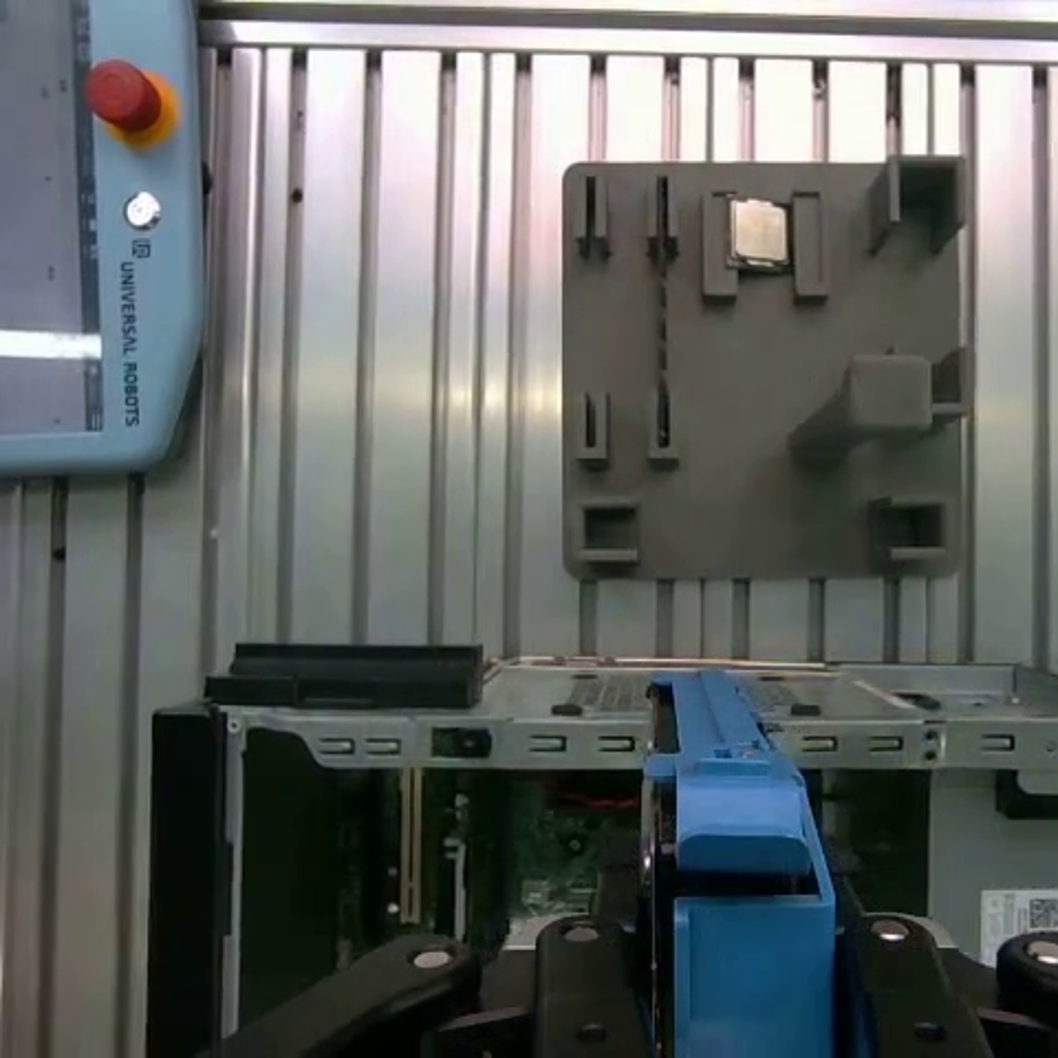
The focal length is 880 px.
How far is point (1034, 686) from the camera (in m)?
0.426
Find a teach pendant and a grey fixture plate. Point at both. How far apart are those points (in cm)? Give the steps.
Teach pendant: pixel (76, 221), depth ≈ 42.6 cm
Grey fixture plate: pixel (754, 364), depth ≈ 45.4 cm
Offset in the image plane ≈ 34.3 cm
Depth offset = 45.4 − 42.6 = 2.8 cm
Distance = √(offset in the image plane² + depth offset²) = √(34.3² + 2.8²) = 34.4 cm
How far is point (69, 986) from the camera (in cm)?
44.9
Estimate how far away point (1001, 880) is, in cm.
30.0
